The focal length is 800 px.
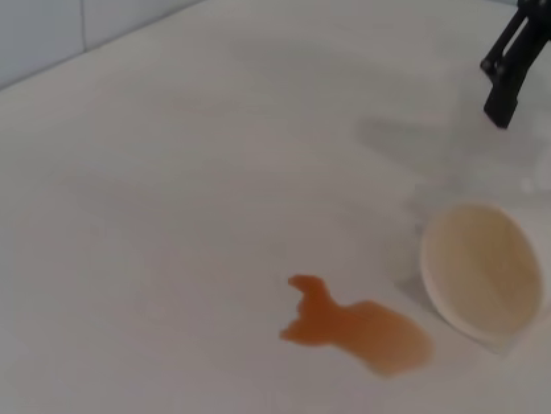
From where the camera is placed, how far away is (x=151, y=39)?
2.316 feet

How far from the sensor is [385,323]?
415mm

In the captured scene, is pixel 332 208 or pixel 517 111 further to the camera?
pixel 517 111

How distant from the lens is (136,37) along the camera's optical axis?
2.316ft

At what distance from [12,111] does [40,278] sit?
19.0 cm

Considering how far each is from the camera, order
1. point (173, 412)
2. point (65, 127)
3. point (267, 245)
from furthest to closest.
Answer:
point (65, 127) → point (267, 245) → point (173, 412)

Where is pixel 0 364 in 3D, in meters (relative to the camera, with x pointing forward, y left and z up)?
(0.373, 0.123, -0.071)

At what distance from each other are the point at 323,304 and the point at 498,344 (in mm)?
93

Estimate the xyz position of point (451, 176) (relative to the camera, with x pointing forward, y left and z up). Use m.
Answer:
(0.550, -0.121, 0.021)

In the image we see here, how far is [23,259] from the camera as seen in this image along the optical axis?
0.44 m

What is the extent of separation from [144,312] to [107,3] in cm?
35.0

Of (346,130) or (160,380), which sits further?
(346,130)

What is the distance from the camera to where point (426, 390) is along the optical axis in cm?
37.7

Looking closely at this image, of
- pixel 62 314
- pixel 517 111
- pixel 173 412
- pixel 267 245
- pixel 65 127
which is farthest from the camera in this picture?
pixel 517 111

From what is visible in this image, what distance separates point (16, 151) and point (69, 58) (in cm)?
14.8

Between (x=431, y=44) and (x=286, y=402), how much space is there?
0.49 meters

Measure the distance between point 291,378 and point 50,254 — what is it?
0.15 meters

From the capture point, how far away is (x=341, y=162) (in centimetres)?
55.5

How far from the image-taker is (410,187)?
20.99 inches

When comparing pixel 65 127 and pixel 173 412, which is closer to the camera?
pixel 173 412

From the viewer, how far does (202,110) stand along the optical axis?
0.60 meters

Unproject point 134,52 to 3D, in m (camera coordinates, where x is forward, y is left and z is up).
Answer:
(0.681, 0.117, 0.129)

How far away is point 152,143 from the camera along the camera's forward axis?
1.817 ft
